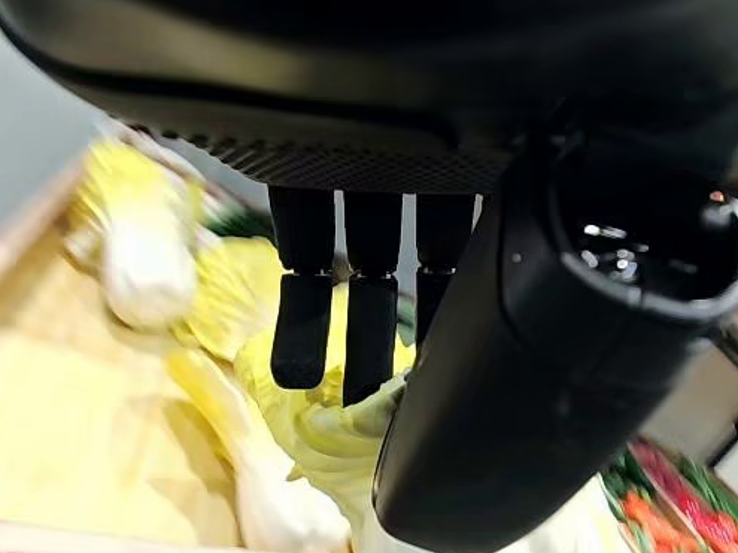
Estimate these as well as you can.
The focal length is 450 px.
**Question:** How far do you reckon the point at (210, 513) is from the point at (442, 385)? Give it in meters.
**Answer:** roughly 0.29 meters

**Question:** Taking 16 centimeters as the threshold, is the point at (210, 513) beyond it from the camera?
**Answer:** yes

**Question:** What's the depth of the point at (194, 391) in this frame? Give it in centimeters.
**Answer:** The depth is 33 centimeters.

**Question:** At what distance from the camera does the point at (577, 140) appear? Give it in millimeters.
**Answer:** The camera is 50 millimeters from the point at (577, 140).

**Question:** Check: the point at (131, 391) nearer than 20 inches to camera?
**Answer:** yes

